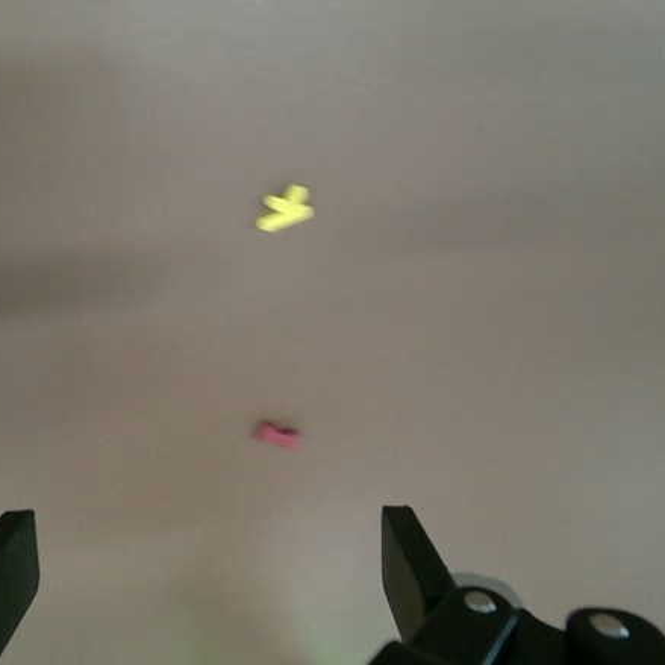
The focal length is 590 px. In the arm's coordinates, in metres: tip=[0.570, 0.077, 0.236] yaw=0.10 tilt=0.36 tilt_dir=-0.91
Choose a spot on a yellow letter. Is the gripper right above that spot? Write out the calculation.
Yellow letter: at (284, 211)
Where the gripper would land: (152, 249)
Error right in the picture ≈ 0.085 m
Error up in the picture ≈ 0.022 m
Picture right, in the arm's axes = (cos(yaw), sin(yaw)) = (cos(0.10), sin(0.10)) = (0.995, 0.100)
Picture up, in the arm's axes = (-sin(yaw), cos(yaw)) = (-0.100, 0.995)
Move = error right × picture right + error up × picture up = 0.085 × (0.995, 0.100) + 0.022 × (-0.100, 0.995) = (0.082, 0.030) m
Goal = tip + move = (0.570, 0.077) + (0.082, 0.030) = (0.652, 0.107) m
Distance to move = √(0.082² + 0.030²) = 0.087 m
Lined up (within 0.02 m)? 0.087 ≥ 0.02, so no
